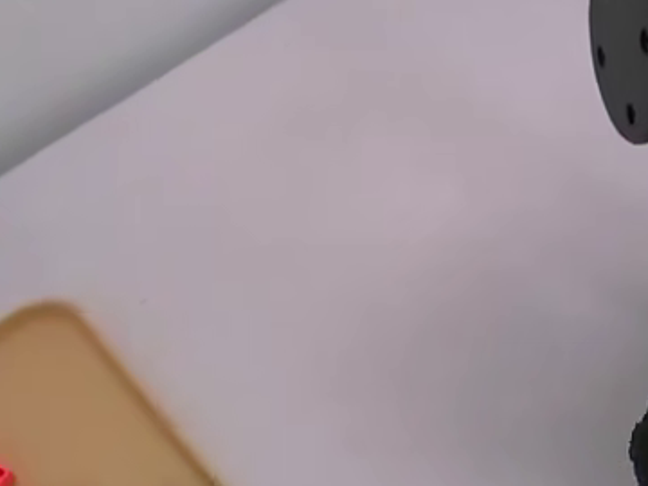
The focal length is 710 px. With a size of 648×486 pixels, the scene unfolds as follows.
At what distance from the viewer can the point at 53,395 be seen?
376 millimetres

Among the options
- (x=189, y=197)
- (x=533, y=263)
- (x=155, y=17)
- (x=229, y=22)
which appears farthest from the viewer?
(x=229, y=22)

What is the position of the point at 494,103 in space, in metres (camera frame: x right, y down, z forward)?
(0.114, -0.094, 0.471)

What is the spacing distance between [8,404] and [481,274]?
0.265m

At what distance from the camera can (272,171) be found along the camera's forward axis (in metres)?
0.458

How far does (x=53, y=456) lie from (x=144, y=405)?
0.166 ft

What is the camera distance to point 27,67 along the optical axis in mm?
480

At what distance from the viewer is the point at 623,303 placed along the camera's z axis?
37.3cm

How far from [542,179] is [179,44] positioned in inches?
12.13

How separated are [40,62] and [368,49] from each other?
0.240m

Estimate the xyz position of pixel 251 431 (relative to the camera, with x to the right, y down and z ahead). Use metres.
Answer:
(-0.036, 0.092, 0.355)

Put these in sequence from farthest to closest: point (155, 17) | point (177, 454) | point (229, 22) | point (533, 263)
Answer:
point (229, 22) → point (155, 17) → point (533, 263) → point (177, 454)

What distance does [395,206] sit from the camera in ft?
1.407

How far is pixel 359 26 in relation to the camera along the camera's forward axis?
54.1 centimetres

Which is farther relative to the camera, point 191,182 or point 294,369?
point 191,182

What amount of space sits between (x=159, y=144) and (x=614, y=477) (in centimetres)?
33.9

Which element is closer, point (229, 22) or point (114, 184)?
point (114, 184)

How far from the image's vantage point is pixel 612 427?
0.336 m

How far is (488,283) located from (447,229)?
4.3 centimetres

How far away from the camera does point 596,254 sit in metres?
0.392

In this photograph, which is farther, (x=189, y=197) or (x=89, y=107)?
(x=89, y=107)

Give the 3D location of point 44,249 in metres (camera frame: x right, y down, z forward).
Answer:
(-0.179, 0.004, 0.442)

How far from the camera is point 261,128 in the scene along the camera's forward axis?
48.4cm
